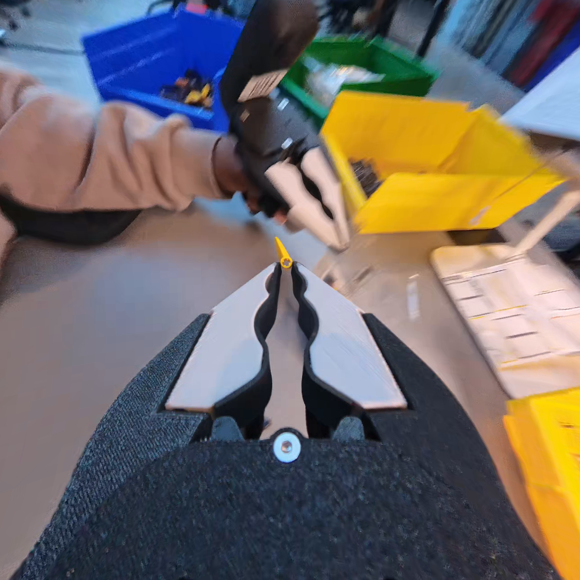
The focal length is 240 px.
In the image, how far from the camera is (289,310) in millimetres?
281

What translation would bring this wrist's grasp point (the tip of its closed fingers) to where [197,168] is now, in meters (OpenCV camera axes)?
(-0.104, -0.121, 0.120)

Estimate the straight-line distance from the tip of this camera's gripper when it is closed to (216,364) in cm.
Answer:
8.9

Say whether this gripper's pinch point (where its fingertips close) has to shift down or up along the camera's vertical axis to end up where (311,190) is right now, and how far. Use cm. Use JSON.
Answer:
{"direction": "up", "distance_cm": 8.6}

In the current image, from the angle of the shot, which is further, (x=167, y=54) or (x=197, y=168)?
(x=167, y=54)

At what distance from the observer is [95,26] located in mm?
2425

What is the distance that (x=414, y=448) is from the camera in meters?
0.055

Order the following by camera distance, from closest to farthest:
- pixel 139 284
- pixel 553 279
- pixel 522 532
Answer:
pixel 522 532
pixel 139 284
pixel 553 279

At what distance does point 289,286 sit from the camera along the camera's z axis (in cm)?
30.0

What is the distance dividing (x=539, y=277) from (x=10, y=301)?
62.1cm

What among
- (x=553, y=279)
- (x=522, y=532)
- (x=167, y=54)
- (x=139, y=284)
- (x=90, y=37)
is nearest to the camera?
(x=522, y=532)

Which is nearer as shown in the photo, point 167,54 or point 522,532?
point 522,532

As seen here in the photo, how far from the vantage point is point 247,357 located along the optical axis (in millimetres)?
77

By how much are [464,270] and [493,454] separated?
0.743 ft

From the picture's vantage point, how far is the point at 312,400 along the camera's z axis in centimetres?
7.5

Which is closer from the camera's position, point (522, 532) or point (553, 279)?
point (522, 532)

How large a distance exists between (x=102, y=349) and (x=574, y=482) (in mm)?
398

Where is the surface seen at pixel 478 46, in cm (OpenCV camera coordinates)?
(298.3, -386.0, 386.0)

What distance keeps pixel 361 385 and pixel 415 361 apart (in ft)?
0.069

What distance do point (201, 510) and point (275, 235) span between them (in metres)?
0.320

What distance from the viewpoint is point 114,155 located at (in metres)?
0.258

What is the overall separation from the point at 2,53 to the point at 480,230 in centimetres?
340.1

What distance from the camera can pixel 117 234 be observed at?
0.988ft

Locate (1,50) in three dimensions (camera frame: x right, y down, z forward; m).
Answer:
(-2.267, -1.880, 1.911)

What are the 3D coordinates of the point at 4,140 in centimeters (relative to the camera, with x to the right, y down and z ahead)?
(-27.7, -14.5, 23.6)

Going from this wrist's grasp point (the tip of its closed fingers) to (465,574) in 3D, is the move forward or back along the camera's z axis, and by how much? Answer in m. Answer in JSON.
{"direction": "back", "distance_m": 0.116}

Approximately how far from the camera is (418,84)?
19.64 inches
